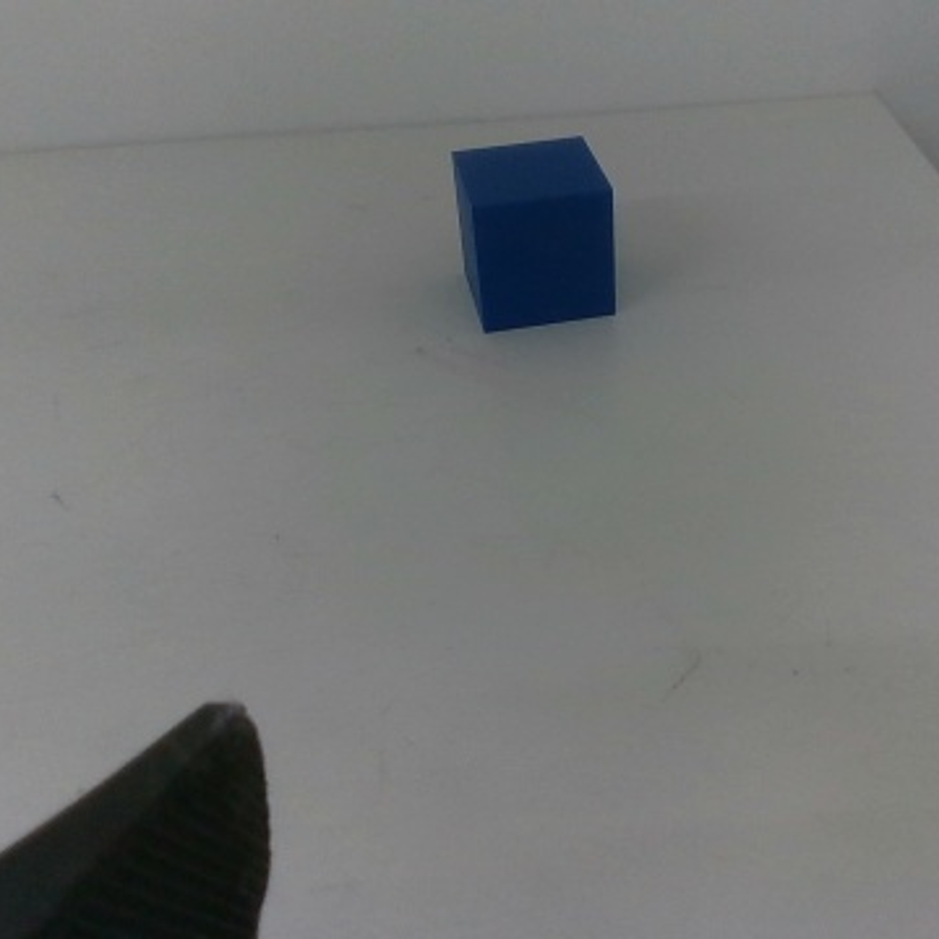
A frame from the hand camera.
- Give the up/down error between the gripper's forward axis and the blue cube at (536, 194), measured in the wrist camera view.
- 1.6 cm up
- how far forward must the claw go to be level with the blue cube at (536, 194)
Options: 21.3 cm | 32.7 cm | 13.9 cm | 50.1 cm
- 32.7 cm
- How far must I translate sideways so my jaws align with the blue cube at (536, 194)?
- 1.7 cm left
